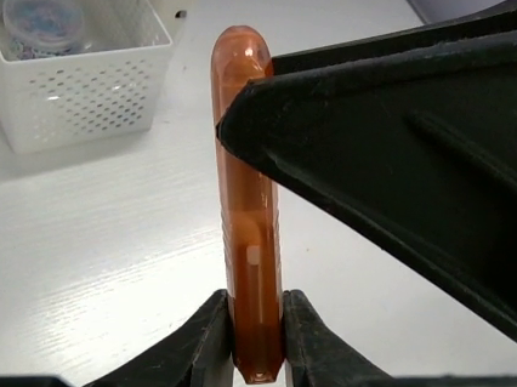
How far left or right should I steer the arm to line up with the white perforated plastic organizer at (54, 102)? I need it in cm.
left: 15.6
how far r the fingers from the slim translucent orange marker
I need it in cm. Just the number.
7.7
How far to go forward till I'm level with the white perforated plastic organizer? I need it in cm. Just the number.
21.5
